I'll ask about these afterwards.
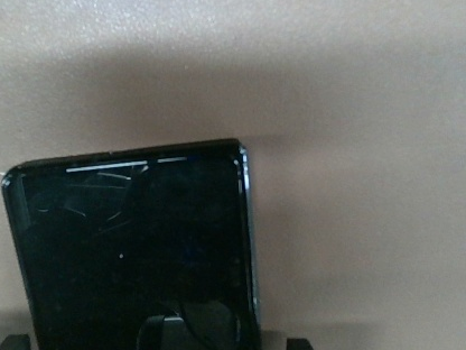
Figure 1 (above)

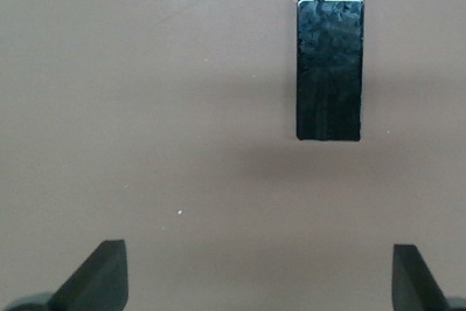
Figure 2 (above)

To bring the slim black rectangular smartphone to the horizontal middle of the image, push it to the left.
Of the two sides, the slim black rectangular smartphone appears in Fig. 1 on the left.
